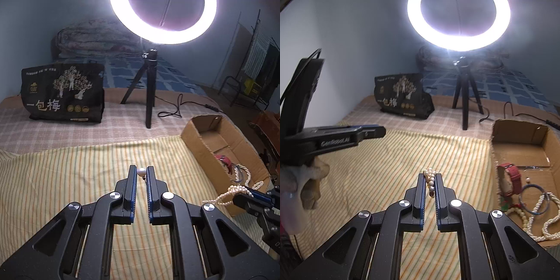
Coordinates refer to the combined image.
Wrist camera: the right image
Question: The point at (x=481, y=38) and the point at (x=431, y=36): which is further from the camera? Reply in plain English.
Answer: The point at (x=431, y=36) sits farther back.

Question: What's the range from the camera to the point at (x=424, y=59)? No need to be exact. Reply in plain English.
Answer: The camera is 994 mm from the point at (x=424, y=59).

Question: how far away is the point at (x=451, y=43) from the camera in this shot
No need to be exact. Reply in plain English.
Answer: I'd estimate 268 mm.

